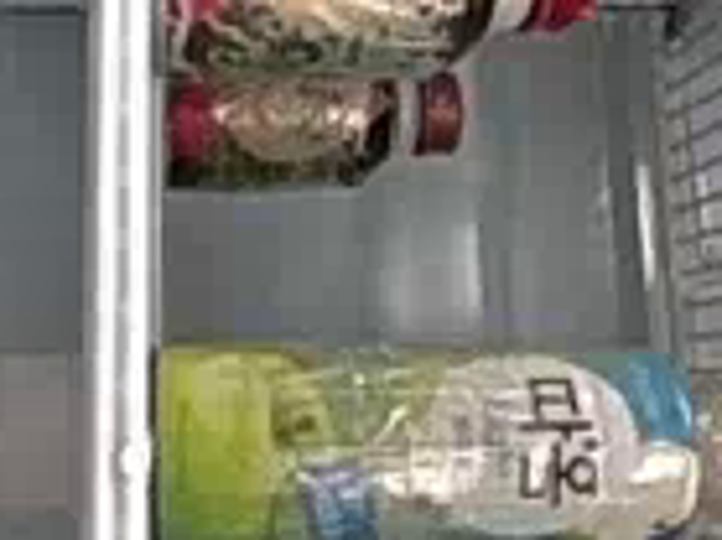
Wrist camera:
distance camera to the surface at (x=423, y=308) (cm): 64.9
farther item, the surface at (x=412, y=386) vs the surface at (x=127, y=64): surface at (x=412, y=386)
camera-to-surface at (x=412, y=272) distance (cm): 64.9
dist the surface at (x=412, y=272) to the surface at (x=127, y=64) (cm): 38.7
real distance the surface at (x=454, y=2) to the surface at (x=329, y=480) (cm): 13.6
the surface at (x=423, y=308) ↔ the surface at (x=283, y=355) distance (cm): 32.8
